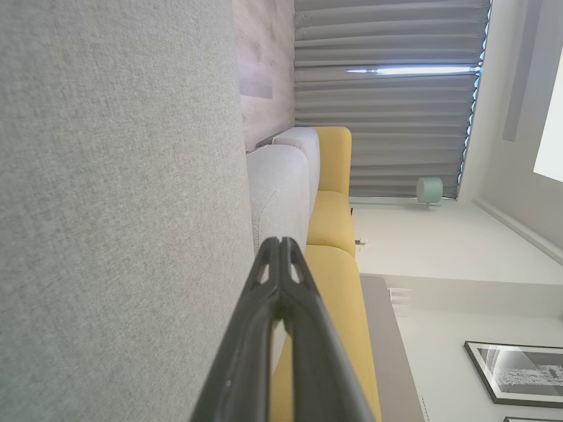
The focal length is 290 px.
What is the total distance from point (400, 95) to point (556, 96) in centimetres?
139.7

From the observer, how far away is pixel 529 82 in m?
2.769

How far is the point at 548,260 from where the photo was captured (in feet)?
6.948

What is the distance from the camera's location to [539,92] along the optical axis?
2.629 meters

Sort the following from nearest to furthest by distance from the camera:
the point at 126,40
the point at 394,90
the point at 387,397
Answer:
the point at 126,40, the point at 387,397, the point at 394,90

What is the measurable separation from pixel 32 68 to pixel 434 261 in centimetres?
243.9

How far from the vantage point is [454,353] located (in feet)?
5.409

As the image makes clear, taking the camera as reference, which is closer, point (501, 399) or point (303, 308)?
point (303, 308)

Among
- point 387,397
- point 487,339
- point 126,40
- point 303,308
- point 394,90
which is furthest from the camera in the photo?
point 394,90

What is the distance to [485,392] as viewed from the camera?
1.401 m

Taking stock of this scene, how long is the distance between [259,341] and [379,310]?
1.782 meters

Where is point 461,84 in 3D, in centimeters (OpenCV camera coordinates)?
(199.7, -140.2, 319.0)

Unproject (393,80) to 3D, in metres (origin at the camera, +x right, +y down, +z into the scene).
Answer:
(1.270, -1.479, 3.287)

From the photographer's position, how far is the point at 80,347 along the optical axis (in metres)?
0.127

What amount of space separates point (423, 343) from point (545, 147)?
7.046 ft

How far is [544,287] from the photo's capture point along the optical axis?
1.827 meters

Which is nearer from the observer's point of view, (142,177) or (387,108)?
(142,177)

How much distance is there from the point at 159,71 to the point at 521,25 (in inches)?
162.43

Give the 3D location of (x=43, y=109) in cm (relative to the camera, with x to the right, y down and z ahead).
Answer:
(-9.5, -4.0, 11.1)

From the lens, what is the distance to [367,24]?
124.16 inches

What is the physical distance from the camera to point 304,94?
3483 millimetres

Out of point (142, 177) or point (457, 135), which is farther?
point (457, 135)
